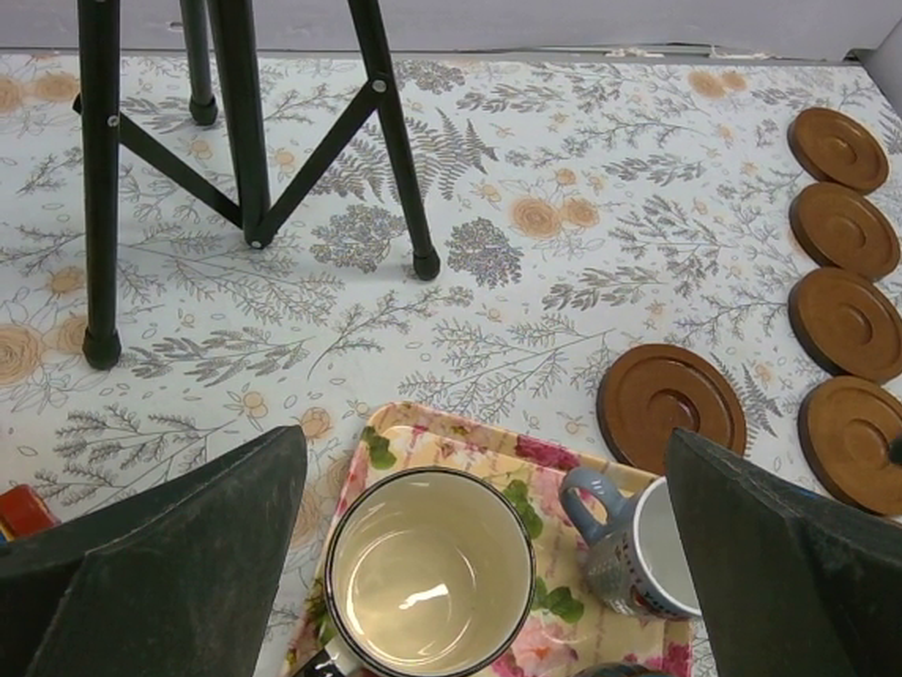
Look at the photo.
[request] Would a rightward motion of the gripper carry it toward the grey-blue cup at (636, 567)? Return a boolean.
[reply] true
[request] Which lateral direction should the end effector move to get clear of the floral tray at (573, 632)?
[reply] left
